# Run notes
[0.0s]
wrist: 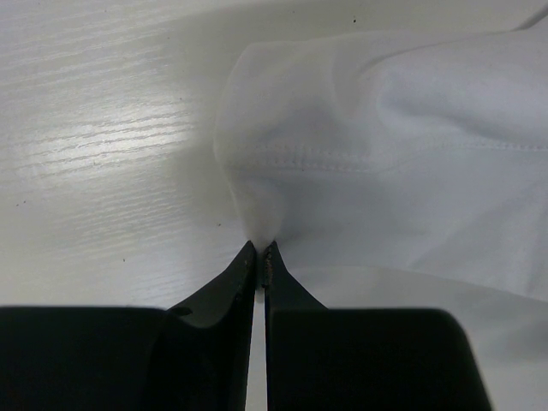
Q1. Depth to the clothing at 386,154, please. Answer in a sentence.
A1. The camera is 167 mm from the clothing at 386,154.

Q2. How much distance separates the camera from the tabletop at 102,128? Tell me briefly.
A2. 160 mm or so.

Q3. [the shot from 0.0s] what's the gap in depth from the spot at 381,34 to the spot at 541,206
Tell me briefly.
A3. Around 35 mm, I think.

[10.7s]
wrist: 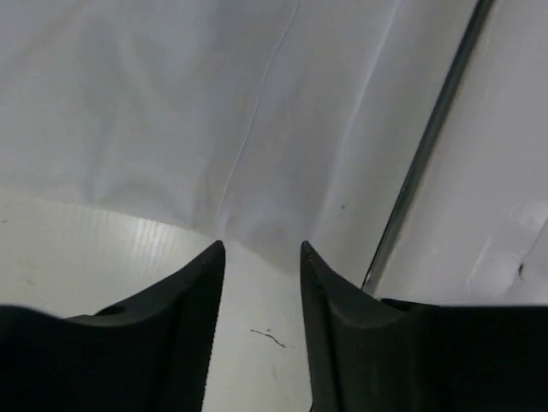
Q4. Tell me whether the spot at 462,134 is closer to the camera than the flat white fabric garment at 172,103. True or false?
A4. False

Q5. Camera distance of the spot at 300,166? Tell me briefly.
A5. 261 mm.

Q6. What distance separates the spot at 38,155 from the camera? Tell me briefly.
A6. Depth: 226 mm.

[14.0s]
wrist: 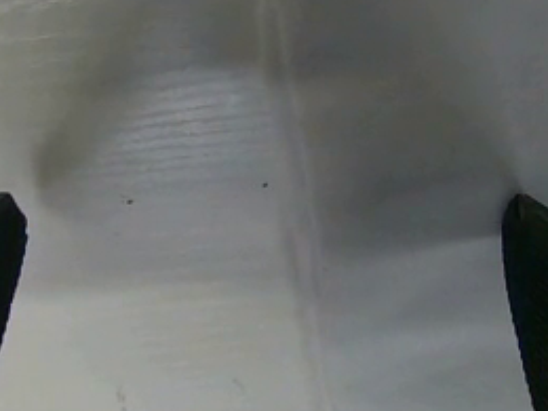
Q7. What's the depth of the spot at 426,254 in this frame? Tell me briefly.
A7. Looks like 159 mm.

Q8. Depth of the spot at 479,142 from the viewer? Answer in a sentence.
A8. Its depth is about 143 mm.

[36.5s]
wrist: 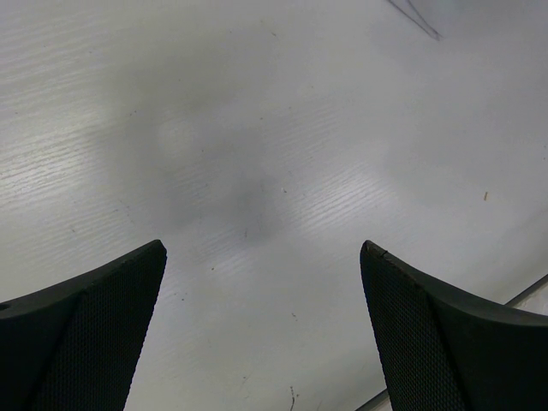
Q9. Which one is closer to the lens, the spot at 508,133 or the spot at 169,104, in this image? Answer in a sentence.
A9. The spot at 169,104 sits closer.

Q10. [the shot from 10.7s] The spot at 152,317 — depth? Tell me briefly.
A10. 69 mm, roughly.

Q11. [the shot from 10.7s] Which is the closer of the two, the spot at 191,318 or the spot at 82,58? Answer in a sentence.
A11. It's the spot at 191,318.

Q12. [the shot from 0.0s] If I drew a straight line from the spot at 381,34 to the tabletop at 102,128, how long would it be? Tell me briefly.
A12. Roughly 142 mm.

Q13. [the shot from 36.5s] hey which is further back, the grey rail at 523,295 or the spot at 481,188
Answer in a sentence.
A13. I'd go with the grey rail at 523,295.

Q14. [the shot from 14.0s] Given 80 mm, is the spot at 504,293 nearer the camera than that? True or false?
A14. False

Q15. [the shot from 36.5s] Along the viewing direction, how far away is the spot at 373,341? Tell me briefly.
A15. About 382 mm.

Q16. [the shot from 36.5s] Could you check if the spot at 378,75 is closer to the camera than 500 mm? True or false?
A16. True

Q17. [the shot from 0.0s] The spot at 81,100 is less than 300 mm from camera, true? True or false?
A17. True

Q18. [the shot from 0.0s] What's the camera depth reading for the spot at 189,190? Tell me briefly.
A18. 176 mm, roughly.

